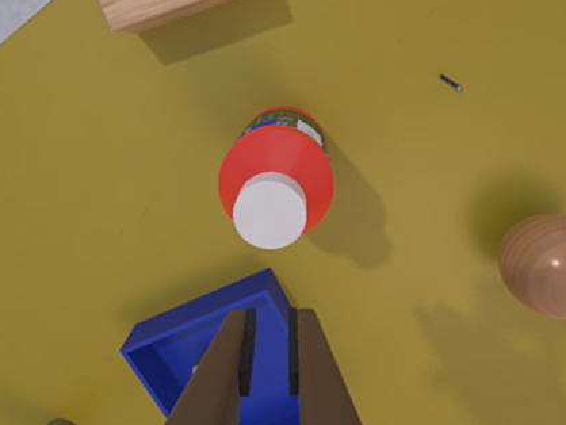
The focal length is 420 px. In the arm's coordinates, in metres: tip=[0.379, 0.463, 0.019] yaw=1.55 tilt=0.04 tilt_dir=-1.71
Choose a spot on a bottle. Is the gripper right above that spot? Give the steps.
Bottle: at (276, 177)
Going straight down, the gripper lands at: (284, 216)
Offset right in the picture ≈ -0.003 m
Offset up in the picture ≈ 0.015 m
Picture right, in the arm's axes = (cos(yaw), sin(yaw)) = (cos(1.55), sin(1.55)) = (0.021, 1.000)
Picture up, in the arm's axes = (-sin(yaw), cos(yaw)) = (-1.000, 0.021)
Move = offset right × picture right + offset up × picture up = -0.003 × (0.021, 1.000) + 0.015 × (-1.000, 0.021) = (-0.015, -0.003) m
Target = tip + move = (0.379, 0.463) + (-0.015, -0.003) = (0.364, 0.460) m
Distance to move = √((-0.015)² + (-0.003)²) = 0.015 m
Lined up (within 0.02 m)? 0.015 < 0.02, so yes
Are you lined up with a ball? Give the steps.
Ball: at (558, 265)
Going straight down, the gripper lands at: (284, 216)
Offset right in the picture ≈ 0.157 m
Offset up in the picture ≈ -0.057 m
Picture right, in the arm's axes = (cos(yaw), sin(yaw)) = (cos(1.55), sin(1.55)) = (0.021, 1.000)
Picture up, in the arm's axes = (-sin(yaw), cos(yaw)) = (-1.000, 0.021)
Move = offset right × picture right + offset up × picture up = 0.157 × (0.021, 1.000) + (-0.057) × (-1.000, 0.021) = (0.060, 0.156) m
Target = tip + move = (0.379, 0.463) + (0.060, 0.156) = (0.439, 0.619) m
Distance to move = √(0.060² + 0.156²) = 0.167 m
Lined up (within 0.02 m)? 0.167 ≥ 0.02, so no
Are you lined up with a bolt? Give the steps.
Bolt: at (451, 83)
Going straight down, the gripper lands at: (284, 216)
Offset right in the picture ≈ 0.104 m
Offset up in the picture ≈ 0.044 m
Picture right, in the arm's axes = (cos(yaw), sin(yaw)) = (cos(1.55), sin(1.55)) = (0.021, 1.000)
Picture up, in the arm's axes = (-sin(yaw), cos(yaw)) = (-1.000, 0.021)
Move = offset right × picture right + offset up × picture up = 0.104 × (0.021, 1.000) + 0.044 × (-1.000, 0.021) = (-0.042, 0.105) m
Target = tip + move = (0.379, 0.463) + (-0.042, 0.105) = (0.337, 0.568) m
Distance to move = √((-0.042)² + 0.105²) = 0.113 m
Lined up (within 0.02 m)? 0.113 ≥ 0.02, so no
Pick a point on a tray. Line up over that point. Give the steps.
Tray: at (179, 352)
Going straight down, the gripper lands at: (284, 216)
Offset right in the picture ≈ -0.092 m
Offset up in the picture ≈ -0.167 m
Picture right, in the arm's axes = (cos(yaw), sin(yaw)) = (cos(1.55), sin(1.55)) = (0.021, 1.000)
Picture up, in the arm's axes = (-sin(yaw), cos(yaw)) = (-1.000, 0.021)
Move = offset right × picture right + offset up × picture up = -0.092 × (0.021, 1.000) + (-0.167) × (-1.000, 0.021) = (0.165, -0.096) m
Target = tip + move = (0.379, 0.463) + (0.165, -0.096) = (0.544, 0.367) m
Distance to move = √(0.165² + (-0.096)²) = 0.191 m
Lined up before moving (within 0.02 m)? 0.191 ≥ 0.02, so no
